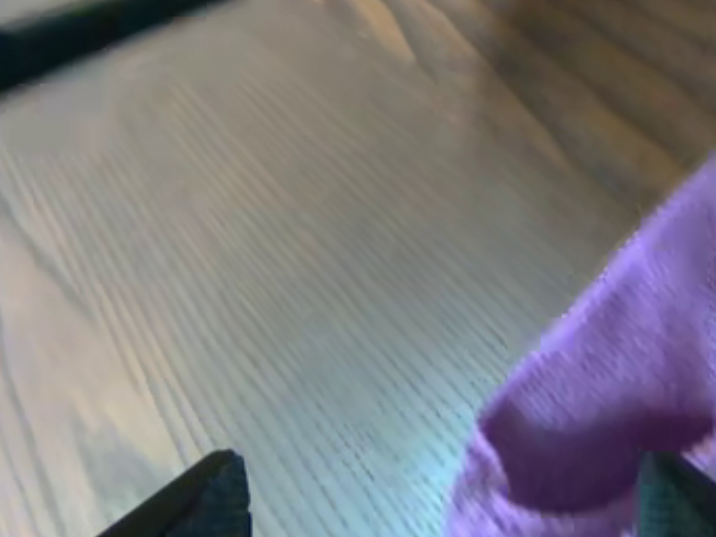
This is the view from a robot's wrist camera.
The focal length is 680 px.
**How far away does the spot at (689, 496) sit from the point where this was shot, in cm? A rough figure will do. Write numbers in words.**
seven centimetres

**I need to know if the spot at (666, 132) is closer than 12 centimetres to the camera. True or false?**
false

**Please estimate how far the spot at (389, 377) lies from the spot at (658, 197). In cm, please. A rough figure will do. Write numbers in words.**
ten centimetres

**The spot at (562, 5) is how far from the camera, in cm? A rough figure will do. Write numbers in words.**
twenty-one centimetres

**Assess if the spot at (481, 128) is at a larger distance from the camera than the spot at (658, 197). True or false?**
true

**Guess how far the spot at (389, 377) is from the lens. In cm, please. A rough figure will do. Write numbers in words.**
twenty-three centimetres

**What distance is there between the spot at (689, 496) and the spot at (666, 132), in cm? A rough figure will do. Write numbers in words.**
fourteen centimetres

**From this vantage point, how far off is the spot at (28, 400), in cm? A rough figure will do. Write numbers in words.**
thirty-six centimetres

